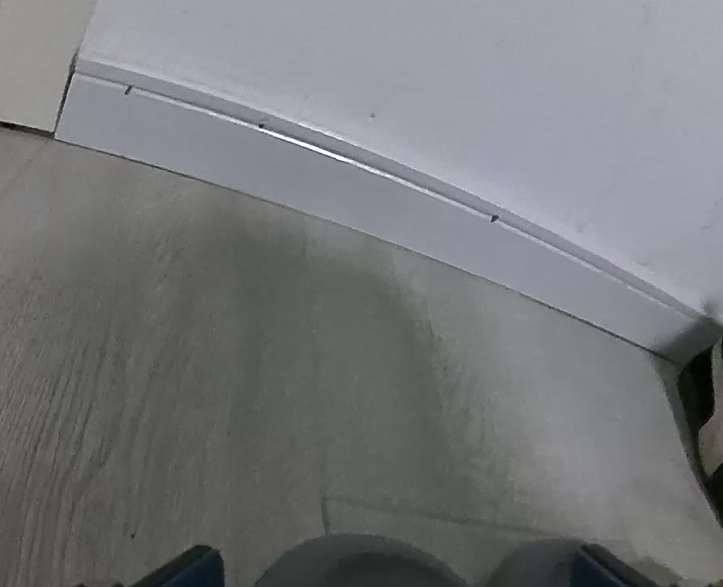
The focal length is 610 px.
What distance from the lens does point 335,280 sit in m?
0.35

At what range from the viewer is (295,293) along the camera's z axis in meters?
0.33

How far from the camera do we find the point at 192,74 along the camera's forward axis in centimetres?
39.1

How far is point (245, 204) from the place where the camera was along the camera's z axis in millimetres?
386

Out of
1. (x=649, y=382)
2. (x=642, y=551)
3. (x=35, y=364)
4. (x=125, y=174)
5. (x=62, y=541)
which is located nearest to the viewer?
(x=62, y=541)

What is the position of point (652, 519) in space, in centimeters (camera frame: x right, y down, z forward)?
(16.8, 12.6, 30.3)

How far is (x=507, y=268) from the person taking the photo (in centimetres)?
49.4

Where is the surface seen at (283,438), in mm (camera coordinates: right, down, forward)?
(-32, 57, 235)

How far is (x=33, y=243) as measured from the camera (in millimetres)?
264

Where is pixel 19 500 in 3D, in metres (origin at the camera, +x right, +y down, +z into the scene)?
(-0.109, 0.060, 0.161)

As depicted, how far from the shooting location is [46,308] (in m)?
0.23

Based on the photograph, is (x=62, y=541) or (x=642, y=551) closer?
(x=62, y=541)

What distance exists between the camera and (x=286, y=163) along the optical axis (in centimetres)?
42.9

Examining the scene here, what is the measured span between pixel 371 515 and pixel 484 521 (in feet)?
0.18

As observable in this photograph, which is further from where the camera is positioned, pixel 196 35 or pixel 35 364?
pixel 196 35

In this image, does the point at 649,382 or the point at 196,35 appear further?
the point at 649,382

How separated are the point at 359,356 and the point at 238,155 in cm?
19.7

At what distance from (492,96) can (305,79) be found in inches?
5.34

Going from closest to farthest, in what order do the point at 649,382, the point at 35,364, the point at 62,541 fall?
the point at 62,541 < the point at 35,364 < the point at 649,382

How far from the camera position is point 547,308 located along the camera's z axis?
0.47 metres

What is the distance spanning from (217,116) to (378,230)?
0.15 metres

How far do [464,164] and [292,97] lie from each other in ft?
0.46

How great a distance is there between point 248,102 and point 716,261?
17.95 inches
